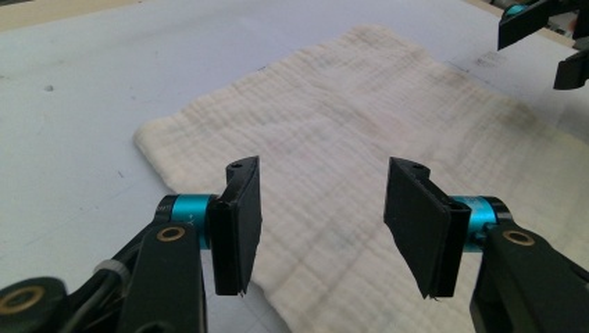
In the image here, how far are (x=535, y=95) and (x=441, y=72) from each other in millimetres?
100

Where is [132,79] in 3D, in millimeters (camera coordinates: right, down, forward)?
(-127, -68, 234)

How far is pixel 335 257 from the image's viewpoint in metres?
0.166

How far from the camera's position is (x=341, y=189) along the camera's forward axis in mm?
196

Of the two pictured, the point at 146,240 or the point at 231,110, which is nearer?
the point at 146,240

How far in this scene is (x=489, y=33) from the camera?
1.273 feet

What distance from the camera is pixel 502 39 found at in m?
0.247

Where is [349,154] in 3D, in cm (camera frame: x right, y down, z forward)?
(3.9, -0.9, 21.7)

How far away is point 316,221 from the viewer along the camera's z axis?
0.179m

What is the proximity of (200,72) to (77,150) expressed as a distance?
0.111m

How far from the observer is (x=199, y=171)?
18.9 cm

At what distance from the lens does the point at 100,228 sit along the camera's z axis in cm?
15.8

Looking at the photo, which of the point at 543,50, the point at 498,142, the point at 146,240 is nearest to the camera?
the point at 146,240

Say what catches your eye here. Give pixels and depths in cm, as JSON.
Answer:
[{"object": "cloth", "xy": [361, 117], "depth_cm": 24.5}]

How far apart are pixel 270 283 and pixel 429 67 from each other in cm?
27.5

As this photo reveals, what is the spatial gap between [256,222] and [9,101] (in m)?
0.220

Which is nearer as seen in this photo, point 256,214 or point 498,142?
point 256,214

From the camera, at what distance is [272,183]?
0.191 metres
